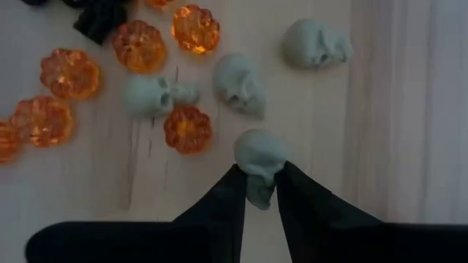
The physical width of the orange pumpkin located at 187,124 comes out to 2.1 centimeters.
